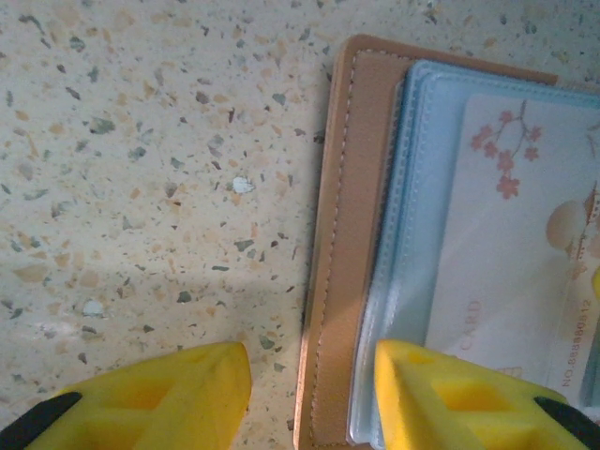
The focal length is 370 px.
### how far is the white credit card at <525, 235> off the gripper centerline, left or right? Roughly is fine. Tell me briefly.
Should be 0.05 meters right.

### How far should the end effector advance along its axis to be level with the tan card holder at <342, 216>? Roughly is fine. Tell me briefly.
About 0.01 meters, forward only.

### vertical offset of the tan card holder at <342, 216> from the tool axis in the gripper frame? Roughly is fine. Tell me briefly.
0.04 meters up in the tool frame.

